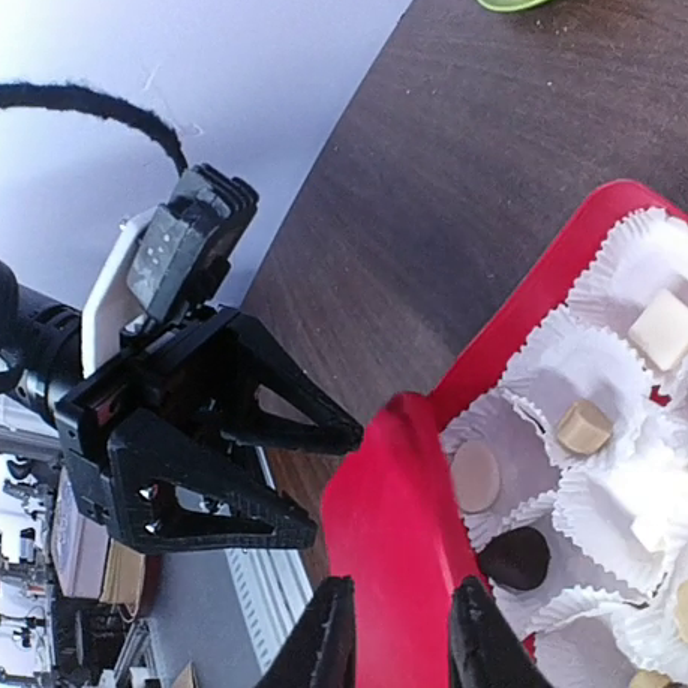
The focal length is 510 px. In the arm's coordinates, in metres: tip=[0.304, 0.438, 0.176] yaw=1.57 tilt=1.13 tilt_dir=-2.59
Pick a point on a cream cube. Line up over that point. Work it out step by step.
Cream cube: pixel (666, 332)
Spot straight below the gripper: (656, 555)
Error right in the picture ≈ 0.023 m
Error up in the picture ≈ 0.092 m
Picture right, in the arm's axes = (cos(yaw), sin(yaw)) = (cos(1.57), sin(1.57)) = (0.001, 1.000)
Picture up, in the arm's axes = (-sin(yaw), cos(yaw)) = (-1.000, 0.001)
Move = error right * picture right + error up * picture up = 0.023 * (0.001, 1.000) + 0.092 * (-1.000, 0.001) = (-0.092, 0.023) m
Goal = tip + move = (0.304, 0.438) + (-0.092, 0.023) = (0.212, 0.461) m
Distance to move = sqrt((-0.092)^2 + 0.023^2) = 0.095 m
Already lined up (within 0.02 m)? 0.095 >= 0.02, so no
